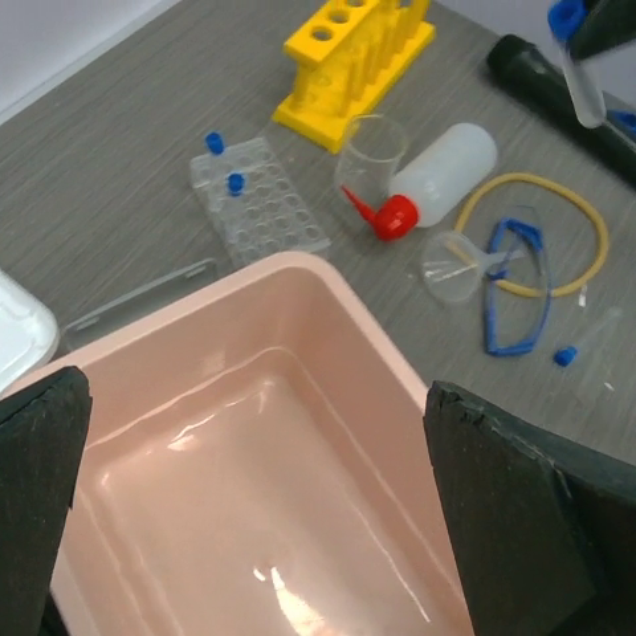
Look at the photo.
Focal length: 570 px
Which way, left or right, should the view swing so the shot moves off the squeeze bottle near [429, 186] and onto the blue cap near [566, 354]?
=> Right.
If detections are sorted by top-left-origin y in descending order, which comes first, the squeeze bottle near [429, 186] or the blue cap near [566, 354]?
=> The blue cap.
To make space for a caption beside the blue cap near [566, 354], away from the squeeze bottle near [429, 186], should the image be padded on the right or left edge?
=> Right.
